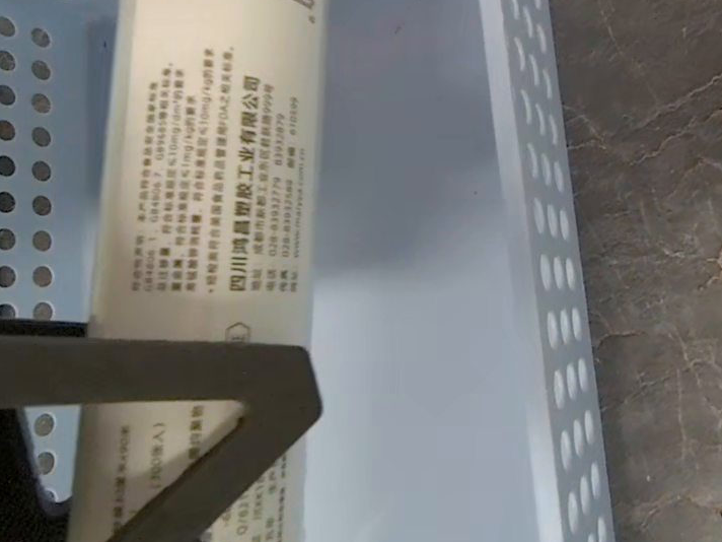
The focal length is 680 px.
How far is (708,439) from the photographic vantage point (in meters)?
0.20

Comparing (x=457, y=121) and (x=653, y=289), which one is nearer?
(x=653, y=289)

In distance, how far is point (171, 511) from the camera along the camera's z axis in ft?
0.45

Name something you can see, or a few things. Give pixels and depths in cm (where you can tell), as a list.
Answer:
- basket wall (538,142)
- roll (217,90): 16.1 cm

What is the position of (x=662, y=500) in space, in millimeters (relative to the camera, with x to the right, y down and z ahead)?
(98, 70, 212)

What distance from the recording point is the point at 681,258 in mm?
209

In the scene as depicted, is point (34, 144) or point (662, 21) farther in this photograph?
point (34, 144)

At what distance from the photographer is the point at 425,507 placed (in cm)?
26.0

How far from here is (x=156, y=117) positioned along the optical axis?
0.531 feet

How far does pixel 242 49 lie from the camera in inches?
6.37

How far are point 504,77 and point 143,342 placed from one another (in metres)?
0.10

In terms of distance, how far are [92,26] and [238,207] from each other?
0.24m

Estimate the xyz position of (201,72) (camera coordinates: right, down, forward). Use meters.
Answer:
(-0.034, -0.042, 0.161)

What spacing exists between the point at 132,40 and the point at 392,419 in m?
0.16

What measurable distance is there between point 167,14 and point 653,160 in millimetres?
151

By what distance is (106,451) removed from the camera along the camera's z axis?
0.15 meters

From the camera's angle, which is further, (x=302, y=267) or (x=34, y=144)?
(x=34, y=144)

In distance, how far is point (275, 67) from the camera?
0.16 metres
